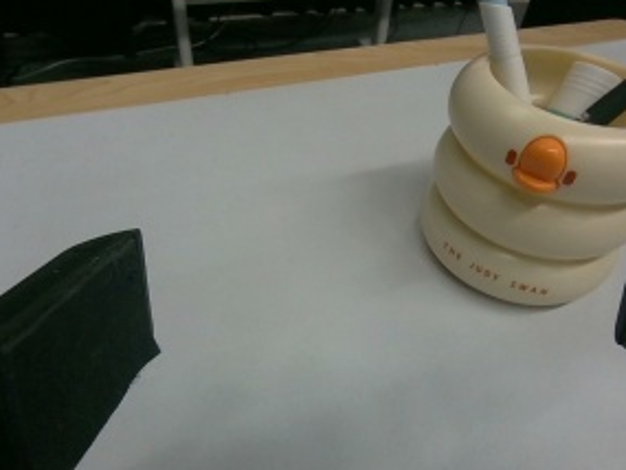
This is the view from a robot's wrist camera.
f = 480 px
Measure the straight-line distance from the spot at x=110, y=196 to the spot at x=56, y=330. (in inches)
9.3
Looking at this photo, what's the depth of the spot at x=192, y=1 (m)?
1.582
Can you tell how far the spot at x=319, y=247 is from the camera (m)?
0.260
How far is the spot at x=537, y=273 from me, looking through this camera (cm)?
21.1
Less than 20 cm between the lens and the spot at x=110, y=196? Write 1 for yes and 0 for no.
0
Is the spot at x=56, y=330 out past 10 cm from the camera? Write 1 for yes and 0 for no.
0
